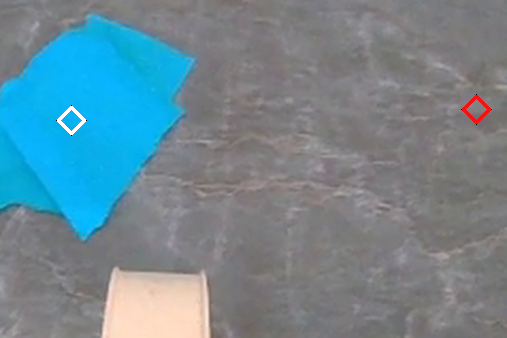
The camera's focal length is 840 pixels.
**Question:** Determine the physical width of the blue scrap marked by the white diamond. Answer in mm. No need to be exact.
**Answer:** 59

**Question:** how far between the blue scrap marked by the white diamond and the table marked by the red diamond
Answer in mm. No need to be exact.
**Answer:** 150

